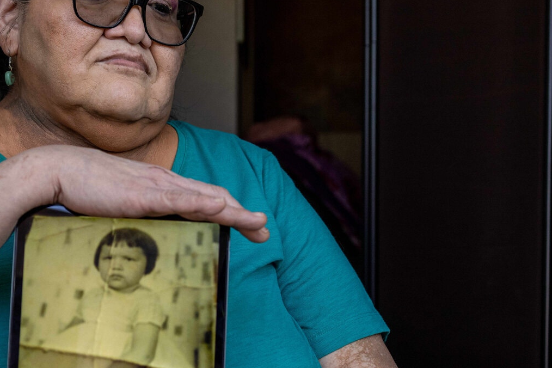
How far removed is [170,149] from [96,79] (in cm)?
19

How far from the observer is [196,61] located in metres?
3.76

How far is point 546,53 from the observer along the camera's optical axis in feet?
5.64

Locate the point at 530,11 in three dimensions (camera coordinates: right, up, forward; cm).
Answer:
(57, 38, 182)

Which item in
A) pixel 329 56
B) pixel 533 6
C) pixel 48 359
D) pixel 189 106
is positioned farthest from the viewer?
pixel 329 56

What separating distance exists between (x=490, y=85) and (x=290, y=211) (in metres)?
0.89

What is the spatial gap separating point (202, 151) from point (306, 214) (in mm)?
191

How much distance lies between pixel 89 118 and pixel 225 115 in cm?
268

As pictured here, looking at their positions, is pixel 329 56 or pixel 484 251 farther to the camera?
pixel 329 56

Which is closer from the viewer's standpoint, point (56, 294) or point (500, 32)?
point (56, 294)

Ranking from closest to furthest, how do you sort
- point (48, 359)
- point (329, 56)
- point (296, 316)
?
point (48, 359)
point (296, 316)
point (329, 56)

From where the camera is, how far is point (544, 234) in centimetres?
173

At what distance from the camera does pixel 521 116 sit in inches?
71.8

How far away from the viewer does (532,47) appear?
182cm

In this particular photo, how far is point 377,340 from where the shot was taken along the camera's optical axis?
1.16 metres

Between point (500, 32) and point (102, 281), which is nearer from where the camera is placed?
point (102, 281)

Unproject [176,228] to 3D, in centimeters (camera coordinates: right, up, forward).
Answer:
(-11, -5, 83)

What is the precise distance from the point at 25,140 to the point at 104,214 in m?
0.37

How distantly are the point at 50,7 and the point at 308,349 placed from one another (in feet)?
1.99

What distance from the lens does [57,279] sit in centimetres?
81

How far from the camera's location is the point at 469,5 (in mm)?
1928

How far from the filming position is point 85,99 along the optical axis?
1.08 meters

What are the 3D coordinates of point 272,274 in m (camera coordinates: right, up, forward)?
(-0.01, -0.13, 1.10)
